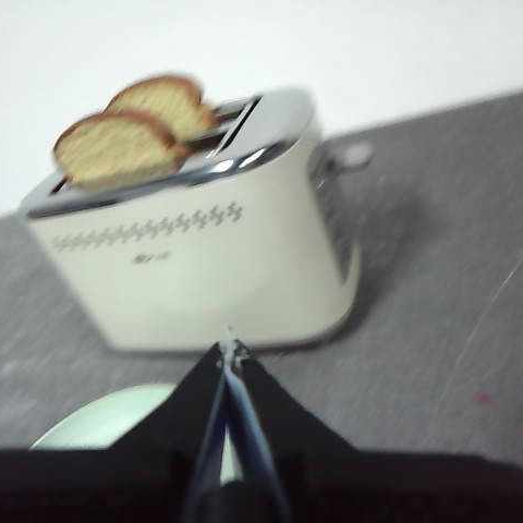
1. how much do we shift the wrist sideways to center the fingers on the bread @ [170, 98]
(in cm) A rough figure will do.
5 centimetres to the left.
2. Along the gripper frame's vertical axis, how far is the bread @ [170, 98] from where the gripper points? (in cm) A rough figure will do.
Move 5 centimetres up.
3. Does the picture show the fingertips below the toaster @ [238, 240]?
Yes.
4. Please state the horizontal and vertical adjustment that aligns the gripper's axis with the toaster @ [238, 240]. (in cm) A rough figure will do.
1 centimetre to the right and 4 centimetres down.
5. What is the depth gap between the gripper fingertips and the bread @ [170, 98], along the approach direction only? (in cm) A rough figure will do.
Approx. 31 centimetres.
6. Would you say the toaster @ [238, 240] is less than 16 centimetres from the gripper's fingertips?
no
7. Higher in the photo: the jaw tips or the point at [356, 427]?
In the photo, the jaw tips appear higher than the point at [356, 427].
